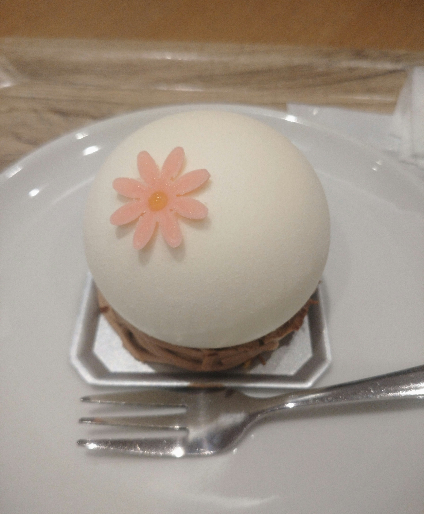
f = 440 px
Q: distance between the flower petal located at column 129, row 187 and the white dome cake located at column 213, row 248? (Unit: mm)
Approximately 28 millimetres.

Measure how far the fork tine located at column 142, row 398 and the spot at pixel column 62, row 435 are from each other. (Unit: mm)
Approximately 27 millimetres.

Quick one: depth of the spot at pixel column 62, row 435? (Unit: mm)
Approximately 136 millimetres.

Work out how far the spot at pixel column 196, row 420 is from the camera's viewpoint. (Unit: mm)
Approximately 134 millimetres.

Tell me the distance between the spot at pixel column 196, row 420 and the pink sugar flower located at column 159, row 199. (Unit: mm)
Approximately 68 millimetres.

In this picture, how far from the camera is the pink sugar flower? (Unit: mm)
Approximately 114 millimetres.

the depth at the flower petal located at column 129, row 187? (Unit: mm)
Approximately 117 millimetres.

